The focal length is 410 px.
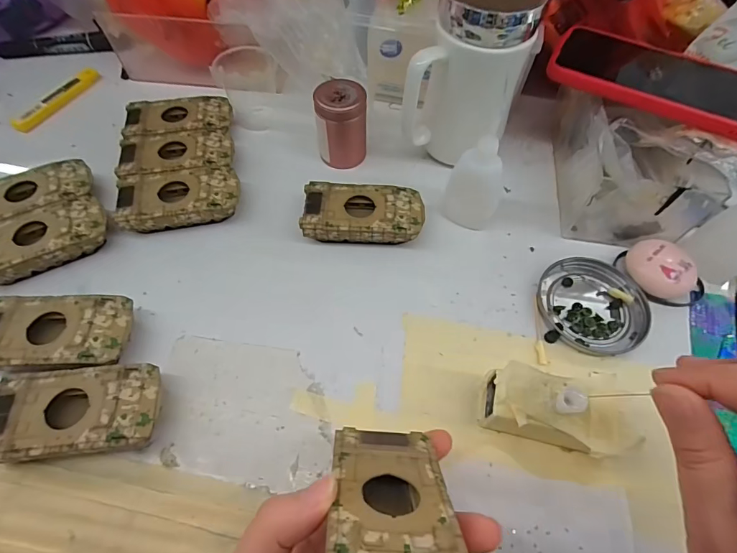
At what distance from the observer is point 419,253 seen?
13.20 inches

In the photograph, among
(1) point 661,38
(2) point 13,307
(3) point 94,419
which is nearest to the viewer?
(3) point 94,419

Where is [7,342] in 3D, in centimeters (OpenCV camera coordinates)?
(-23.8, 4.3, 27.0)

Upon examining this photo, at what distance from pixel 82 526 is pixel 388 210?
281 mm

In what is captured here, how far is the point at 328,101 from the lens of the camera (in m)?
0.339

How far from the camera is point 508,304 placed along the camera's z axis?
12.40 inches

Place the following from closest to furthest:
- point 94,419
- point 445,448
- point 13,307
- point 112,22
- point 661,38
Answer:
point 445,448 → point 94,419 → point 13,307 → point 661,38 → point 112,22

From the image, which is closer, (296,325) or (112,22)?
(296,325)

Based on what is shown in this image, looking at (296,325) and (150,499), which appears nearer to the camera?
(150,499)

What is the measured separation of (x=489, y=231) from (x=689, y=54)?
0.247 meters

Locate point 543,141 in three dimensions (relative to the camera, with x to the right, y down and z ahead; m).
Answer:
(0.178, -0.138, 0.416)

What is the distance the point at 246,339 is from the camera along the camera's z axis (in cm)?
29.9

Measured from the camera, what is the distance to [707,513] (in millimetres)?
151

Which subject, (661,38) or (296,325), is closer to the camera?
(296,325)

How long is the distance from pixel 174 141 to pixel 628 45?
0.420 meters

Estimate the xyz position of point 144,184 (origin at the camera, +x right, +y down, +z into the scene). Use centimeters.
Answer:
(-18.7, -7.7, 34.0)

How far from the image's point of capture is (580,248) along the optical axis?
0.340 meters

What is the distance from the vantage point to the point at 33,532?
0.751ft

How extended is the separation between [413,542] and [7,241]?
1.170 ft

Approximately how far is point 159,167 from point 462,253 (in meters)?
0.269

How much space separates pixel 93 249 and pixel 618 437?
391 millimetres

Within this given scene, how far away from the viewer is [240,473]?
252 mm

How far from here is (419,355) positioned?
0.291 metres
